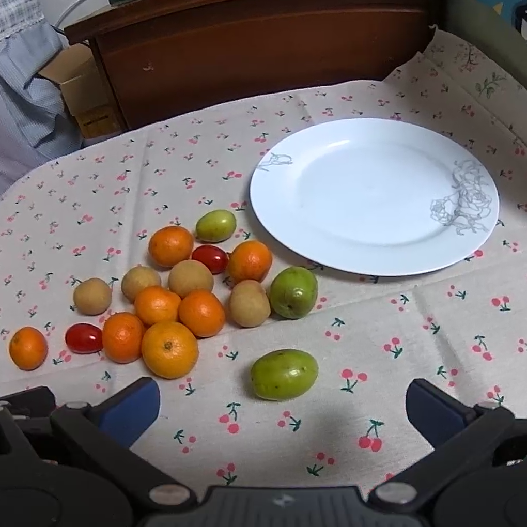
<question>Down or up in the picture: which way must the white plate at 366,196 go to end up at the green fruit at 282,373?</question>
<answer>Down</answer>
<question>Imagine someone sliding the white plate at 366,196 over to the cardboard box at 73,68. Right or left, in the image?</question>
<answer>Left</answer>
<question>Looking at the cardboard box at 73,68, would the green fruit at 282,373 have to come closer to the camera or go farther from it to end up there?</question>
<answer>Farther</answer>
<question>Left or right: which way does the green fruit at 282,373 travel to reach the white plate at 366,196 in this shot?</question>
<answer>Right</answer>
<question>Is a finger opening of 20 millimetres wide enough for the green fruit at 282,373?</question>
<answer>No</answer>
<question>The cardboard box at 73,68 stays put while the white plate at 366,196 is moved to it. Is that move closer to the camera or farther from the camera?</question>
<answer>Farther</answer>
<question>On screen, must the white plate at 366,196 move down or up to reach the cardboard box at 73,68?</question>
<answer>Up</answer>
